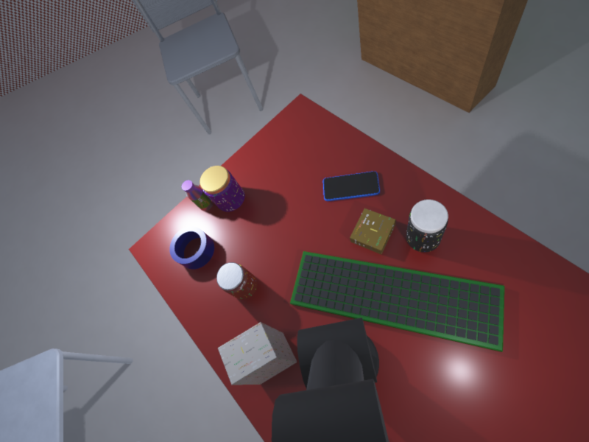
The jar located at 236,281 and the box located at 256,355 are 18.6 cm apart.
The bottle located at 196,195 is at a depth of 89.8 cm.
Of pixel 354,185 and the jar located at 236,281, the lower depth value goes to the jar located at 236,281.
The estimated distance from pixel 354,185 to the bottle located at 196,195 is 41.3 cm.
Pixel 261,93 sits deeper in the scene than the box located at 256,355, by 172.0 cm.
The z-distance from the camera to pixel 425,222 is 67.3 cm.
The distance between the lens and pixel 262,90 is 234.2 cm.
